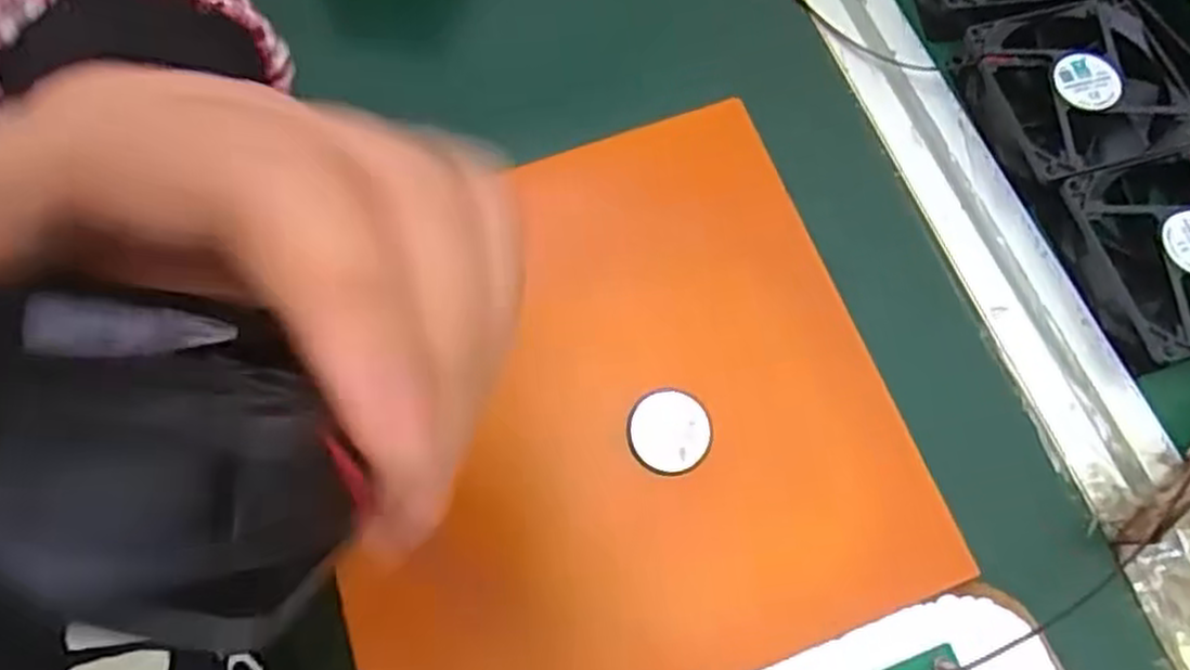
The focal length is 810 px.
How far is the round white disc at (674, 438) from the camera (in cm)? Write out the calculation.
Endpoints: (669, 388), (669, 476)
Actual size ~ 3.1 cm
Apparent size = 476 - 388 = 88 px
Depth = focal length * actual size / apparent size = 810 * 3.1 / 88 = 28.5 cm
